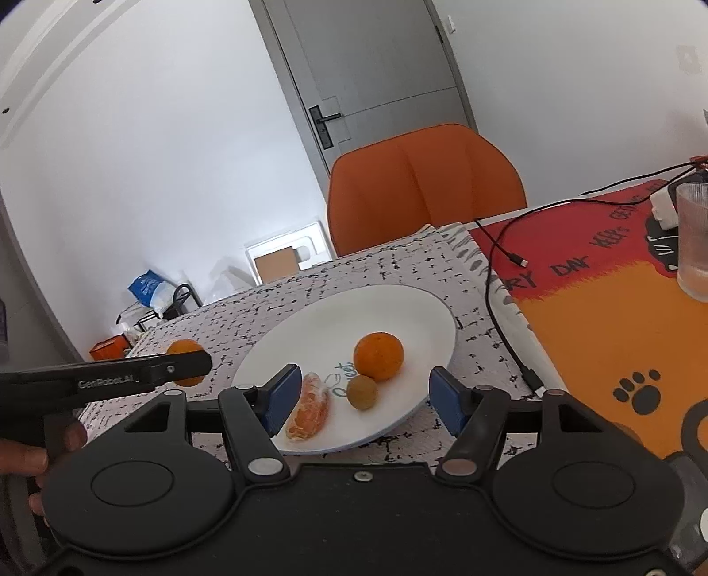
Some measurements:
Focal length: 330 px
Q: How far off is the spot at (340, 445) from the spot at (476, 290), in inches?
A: 9.0
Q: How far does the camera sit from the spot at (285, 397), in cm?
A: 11.0
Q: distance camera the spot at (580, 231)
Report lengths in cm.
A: 39.0
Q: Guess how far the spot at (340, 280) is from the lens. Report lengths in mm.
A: 482
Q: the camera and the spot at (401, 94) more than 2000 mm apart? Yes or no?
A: No
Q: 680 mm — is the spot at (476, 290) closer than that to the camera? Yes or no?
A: Yes
